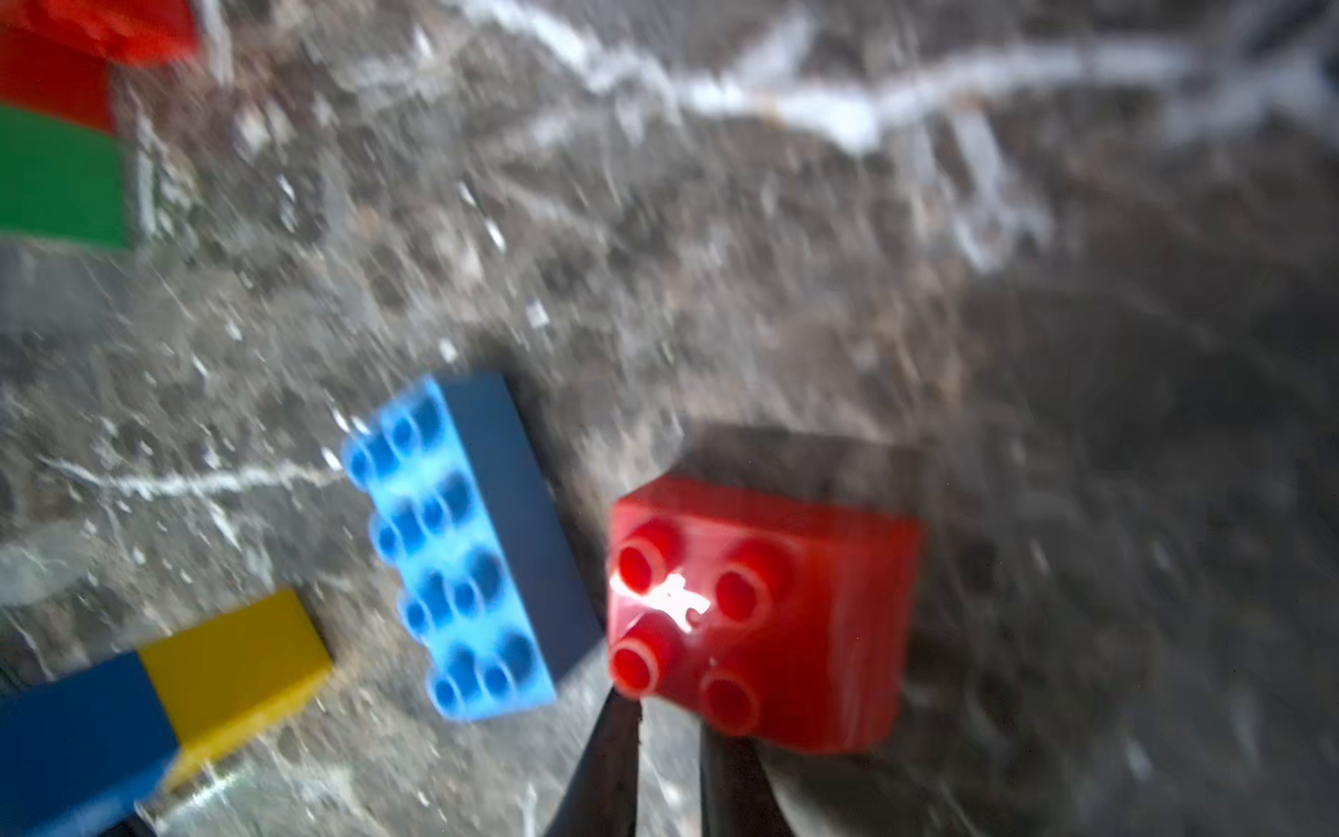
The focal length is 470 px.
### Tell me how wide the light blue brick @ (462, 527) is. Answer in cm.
4 cm

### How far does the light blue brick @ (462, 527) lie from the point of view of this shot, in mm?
97 mm

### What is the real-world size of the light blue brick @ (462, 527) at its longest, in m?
0.07 m

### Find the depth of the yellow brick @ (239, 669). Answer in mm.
141 mm

